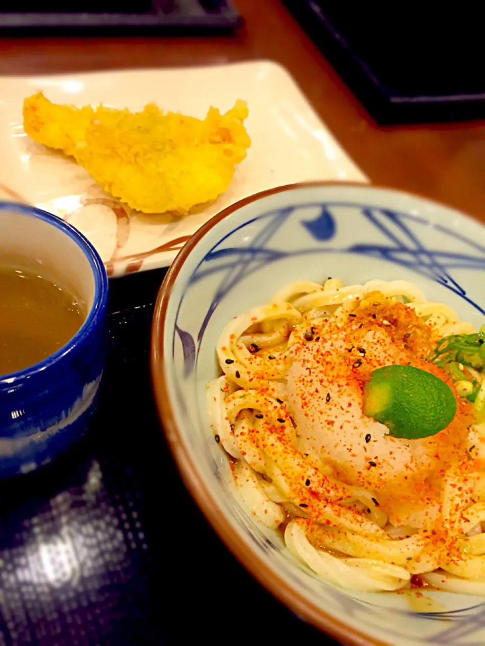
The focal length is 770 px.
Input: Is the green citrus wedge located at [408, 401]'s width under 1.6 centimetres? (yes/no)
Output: no
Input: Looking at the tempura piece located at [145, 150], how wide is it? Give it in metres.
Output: 0.05
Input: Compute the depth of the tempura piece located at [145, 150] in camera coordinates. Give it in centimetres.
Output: 37
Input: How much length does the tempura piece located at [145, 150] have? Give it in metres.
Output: 0.10
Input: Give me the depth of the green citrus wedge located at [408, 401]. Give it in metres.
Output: 0.25
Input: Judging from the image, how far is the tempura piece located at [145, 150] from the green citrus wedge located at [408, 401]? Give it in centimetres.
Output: 19
